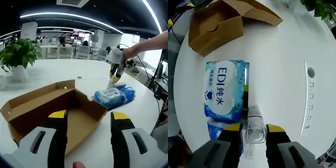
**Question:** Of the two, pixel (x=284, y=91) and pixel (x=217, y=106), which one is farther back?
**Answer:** Pixel (x=284, y=91)

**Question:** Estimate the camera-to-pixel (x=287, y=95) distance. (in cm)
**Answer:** ~20.1 cm

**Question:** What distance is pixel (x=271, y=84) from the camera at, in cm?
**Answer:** ~20.2 cm

